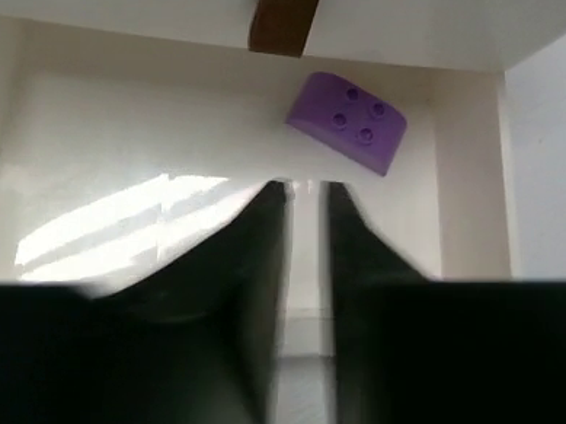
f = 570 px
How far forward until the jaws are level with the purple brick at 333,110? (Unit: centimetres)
11.8cm
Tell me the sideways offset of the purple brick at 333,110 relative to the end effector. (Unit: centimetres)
Right by 0.9cm
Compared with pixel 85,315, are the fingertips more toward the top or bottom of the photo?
Top
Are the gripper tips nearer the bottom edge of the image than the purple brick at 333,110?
Yes
